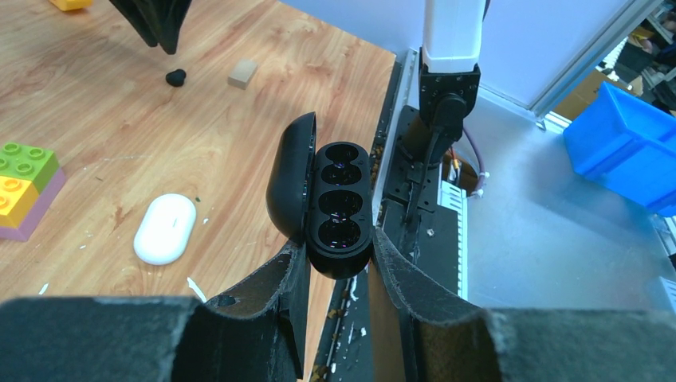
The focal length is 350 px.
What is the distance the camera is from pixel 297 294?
0.285 feet

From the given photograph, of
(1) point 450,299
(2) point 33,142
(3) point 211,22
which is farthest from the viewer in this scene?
(3) point 211,22

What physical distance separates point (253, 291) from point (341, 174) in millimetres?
72

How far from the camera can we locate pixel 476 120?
61.2cm

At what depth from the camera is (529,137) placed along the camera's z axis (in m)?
0.645

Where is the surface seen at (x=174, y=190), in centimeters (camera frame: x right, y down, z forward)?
(-16.5, -0.4, 33.4)

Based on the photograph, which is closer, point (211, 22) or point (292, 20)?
point (211, 22)

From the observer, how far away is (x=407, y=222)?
40.9 cm

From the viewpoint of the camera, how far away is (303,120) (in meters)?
0.138

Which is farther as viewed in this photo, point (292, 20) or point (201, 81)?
point (292, 20)

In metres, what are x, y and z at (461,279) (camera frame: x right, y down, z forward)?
(0.131, 0.096, 0.385)

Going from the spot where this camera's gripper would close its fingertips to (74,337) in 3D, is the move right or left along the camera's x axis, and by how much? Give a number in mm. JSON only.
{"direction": "left", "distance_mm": 24}

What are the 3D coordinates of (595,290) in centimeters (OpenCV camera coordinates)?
(33.1, 12.8, 45.0)

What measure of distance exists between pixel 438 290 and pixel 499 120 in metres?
0.639

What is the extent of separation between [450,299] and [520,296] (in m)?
0.384

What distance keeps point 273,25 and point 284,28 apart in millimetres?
19

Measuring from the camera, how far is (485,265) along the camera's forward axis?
410mm

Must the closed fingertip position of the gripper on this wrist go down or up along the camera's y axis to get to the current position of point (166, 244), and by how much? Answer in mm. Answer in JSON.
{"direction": "down", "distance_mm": 24}

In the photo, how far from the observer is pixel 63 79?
36.7cm

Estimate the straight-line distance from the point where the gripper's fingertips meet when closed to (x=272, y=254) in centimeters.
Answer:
19.6

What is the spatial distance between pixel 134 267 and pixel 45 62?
27.0cm

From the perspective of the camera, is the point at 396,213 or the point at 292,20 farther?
the point at 292,20

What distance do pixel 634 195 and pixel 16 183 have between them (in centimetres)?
84.6

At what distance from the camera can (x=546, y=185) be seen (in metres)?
0.564

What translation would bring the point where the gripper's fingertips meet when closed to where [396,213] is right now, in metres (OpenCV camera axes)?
(0.064, 0.006, 0.264)

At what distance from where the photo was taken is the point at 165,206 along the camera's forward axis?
0.296 meters

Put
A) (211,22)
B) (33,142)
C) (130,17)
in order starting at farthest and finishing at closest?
(211,22), (130,17), (33,142)
